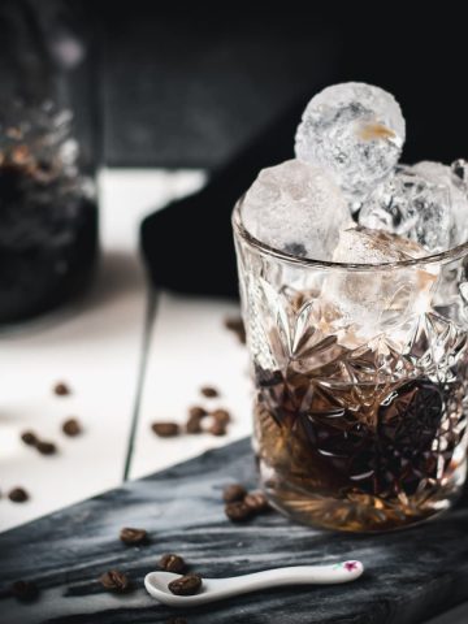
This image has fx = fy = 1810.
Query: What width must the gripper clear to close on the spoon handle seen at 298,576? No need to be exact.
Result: about 8 millimeters
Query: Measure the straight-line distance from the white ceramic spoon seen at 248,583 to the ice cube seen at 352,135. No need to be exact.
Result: about 189 millimeters
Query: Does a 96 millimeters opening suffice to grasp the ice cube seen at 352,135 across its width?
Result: yes
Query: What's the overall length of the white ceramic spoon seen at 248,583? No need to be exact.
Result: about 88 millimeters
